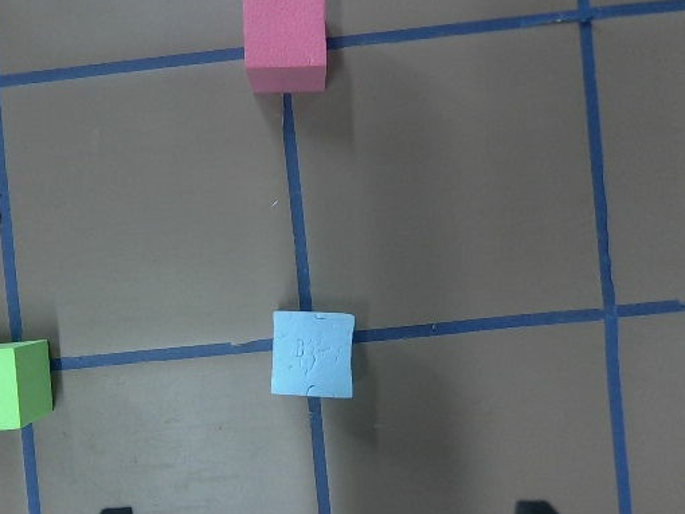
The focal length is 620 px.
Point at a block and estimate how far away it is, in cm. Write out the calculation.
Pixel: (282, 14)
Opposite edges: (245, 38), (325, 37)
Size in pixels = √((325 - 245)² + (38 - 37)²) = 80 px
True size ≈ 5.7 cm
Depth = focal length × true size / size in pixels = 620 × 5.7 / 80 = 44.2 cm
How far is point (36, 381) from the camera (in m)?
0.490
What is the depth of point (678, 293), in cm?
49.2
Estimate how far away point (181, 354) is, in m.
0.511
